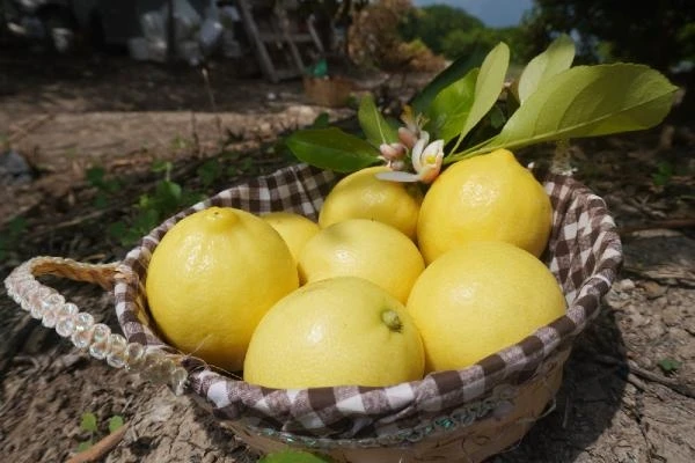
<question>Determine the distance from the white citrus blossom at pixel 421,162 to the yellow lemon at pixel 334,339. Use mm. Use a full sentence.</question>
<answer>The vector from the white citrus blossom at pixel 421,162 to the yellow lemon at pixel 334,339 has a length of 149 millimetres.</answer>
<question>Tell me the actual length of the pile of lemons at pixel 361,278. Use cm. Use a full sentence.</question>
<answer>Measured end to end, the pile of lemons at pixel 361,278 is approximately 17.7 centimetres.</answer>
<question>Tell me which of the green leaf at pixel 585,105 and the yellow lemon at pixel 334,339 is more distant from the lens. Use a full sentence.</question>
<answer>Of the green leaf at pixel 585,105 and the yellow lemon at pixel 334,339, the one sitting further away is the green leaf.</answer>
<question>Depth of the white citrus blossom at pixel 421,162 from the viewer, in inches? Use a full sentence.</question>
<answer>From where the picture was taken, the white citrus blossom at pixel 421,162 is about 17.3 inches away.</answer>
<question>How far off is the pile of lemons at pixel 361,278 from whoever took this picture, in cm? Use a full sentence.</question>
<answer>The pile of lemons at pixel 361,278 is at a depth of 36.9 centimetres.</answer>
